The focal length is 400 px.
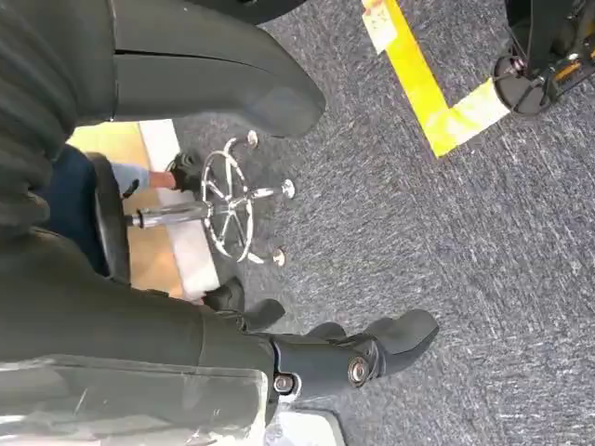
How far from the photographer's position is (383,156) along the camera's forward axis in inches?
30.81

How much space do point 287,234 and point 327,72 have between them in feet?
1.43

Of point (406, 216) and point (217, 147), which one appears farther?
point (217, 147)

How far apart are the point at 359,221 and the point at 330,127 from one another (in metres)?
0.22

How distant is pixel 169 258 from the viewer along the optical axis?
5.125 ft

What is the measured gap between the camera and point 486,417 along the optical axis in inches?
26.63

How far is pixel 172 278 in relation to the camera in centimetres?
154.7

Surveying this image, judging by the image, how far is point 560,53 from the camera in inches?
17.87

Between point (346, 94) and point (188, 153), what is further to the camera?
point (188, 153)

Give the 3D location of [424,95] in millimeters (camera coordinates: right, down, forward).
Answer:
(220, -222, 682)

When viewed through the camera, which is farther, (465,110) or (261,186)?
(261,186)

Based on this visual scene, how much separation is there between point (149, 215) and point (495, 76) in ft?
2.81

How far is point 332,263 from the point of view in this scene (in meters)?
0.97

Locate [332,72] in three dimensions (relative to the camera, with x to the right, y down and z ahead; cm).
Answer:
(7.6, -32.4, 86.5)

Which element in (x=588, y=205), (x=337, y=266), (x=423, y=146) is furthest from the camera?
(x=337, y=266)

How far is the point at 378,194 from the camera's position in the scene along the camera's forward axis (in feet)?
2.65

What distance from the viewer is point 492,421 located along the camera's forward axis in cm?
66.8

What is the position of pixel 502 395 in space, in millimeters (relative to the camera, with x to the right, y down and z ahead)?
(343, 289, 643)

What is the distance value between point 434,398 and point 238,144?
86.9cm

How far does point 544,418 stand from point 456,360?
0.16 metres

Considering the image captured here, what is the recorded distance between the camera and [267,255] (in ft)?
3.98

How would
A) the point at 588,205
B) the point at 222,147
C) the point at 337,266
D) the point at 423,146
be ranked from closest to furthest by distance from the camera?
the point at 588,205
the point at 423,146
the point at 337,266
the point at 222,147

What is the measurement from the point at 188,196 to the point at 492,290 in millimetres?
1118
